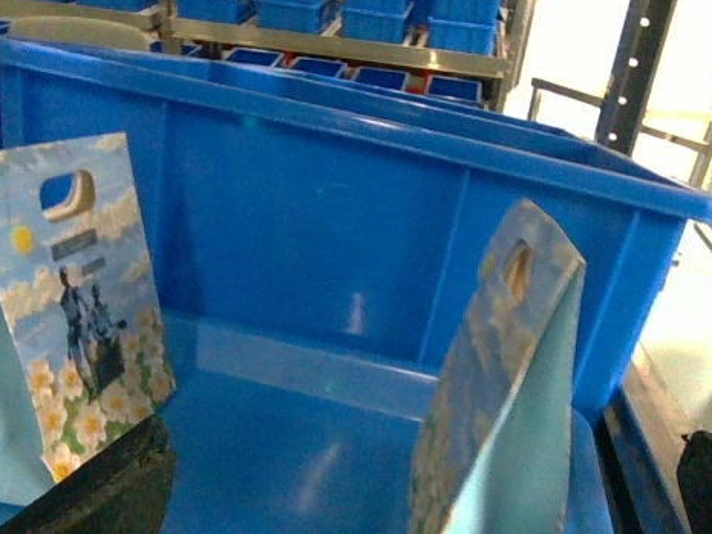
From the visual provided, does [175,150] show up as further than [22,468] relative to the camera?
Yes

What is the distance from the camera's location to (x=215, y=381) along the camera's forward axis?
1.319 feet

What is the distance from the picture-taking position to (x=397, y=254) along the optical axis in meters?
0.388

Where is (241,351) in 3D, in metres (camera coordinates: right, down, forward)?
(-0.077, 0.057, 0.412)

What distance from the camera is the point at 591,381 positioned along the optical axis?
390 millimetres

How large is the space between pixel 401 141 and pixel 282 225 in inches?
3.76

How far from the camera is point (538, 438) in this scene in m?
0.211

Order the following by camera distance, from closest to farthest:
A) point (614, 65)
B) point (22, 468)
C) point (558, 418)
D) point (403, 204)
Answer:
point (558, 418)
point (22, 468)
point (403, 204)
point (614, 65)

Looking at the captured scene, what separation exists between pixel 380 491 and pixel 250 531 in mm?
74

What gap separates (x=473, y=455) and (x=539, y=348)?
50mm

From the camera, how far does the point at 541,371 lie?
7.99 inches

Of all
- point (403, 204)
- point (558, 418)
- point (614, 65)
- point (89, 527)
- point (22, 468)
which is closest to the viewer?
point (89, 527)

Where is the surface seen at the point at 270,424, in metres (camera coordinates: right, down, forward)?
(-0.052, 0.095, 0.365)

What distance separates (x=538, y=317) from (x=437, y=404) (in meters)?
0.129

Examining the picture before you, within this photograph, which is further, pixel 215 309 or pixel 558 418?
pixel 215 309

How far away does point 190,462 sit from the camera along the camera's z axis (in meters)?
0.321

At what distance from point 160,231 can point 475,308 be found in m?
0.227

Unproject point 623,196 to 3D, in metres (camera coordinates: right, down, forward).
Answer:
(0.151, -0.040, 0.344)

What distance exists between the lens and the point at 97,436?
299 mm

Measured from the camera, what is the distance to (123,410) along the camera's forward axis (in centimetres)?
32.3

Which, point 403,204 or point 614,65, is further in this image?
point 614,65

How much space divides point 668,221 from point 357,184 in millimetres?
182

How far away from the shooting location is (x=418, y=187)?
371 mm
